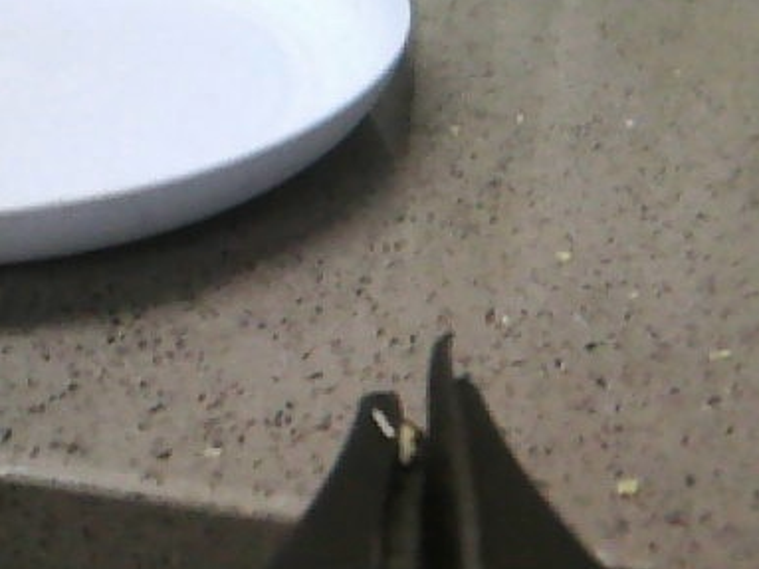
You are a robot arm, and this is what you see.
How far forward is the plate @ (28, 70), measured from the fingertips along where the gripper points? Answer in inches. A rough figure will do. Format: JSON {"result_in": 8}
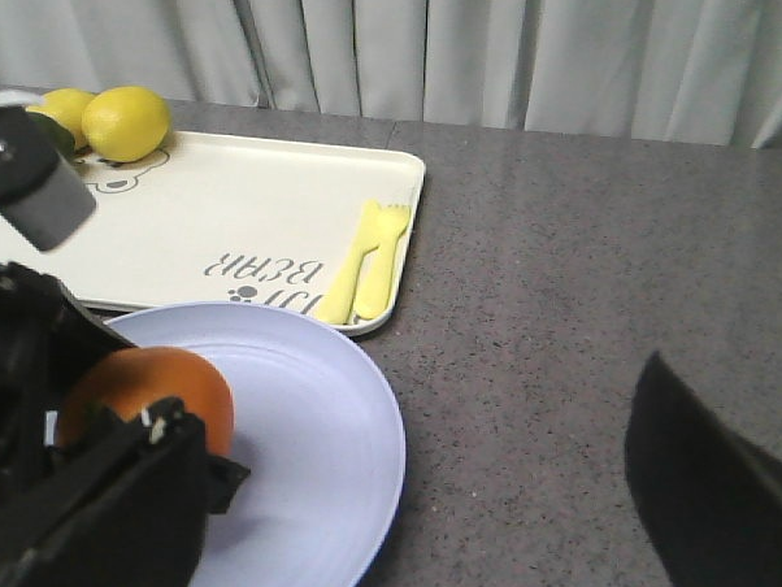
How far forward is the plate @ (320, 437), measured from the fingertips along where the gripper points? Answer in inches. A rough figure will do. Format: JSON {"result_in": 8}
